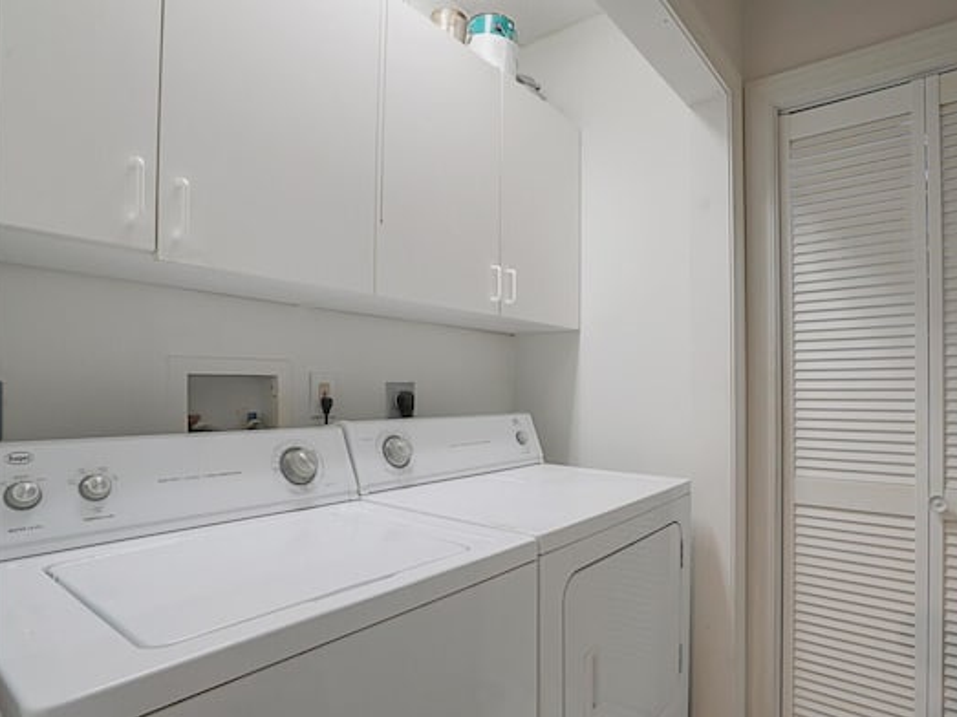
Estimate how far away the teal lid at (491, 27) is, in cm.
187.4
